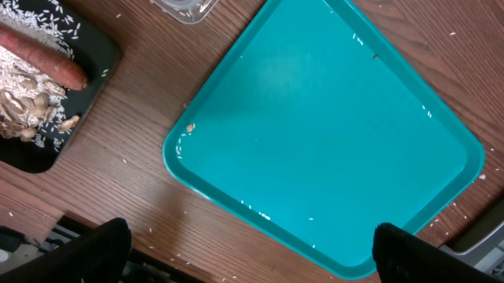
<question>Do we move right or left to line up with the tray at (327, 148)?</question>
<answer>My answer: right.</answer>
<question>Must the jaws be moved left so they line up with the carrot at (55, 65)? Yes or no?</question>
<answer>Yes.</answer>
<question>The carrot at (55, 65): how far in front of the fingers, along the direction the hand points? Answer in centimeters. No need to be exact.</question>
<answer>Close to 20 cm.</answer>
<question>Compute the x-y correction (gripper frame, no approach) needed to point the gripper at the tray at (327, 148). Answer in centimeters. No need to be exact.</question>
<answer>Shift 11 cm right and 10 cm down.</answer>
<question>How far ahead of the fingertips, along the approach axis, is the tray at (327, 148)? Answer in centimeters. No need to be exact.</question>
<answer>25 cm ahead.</answer>
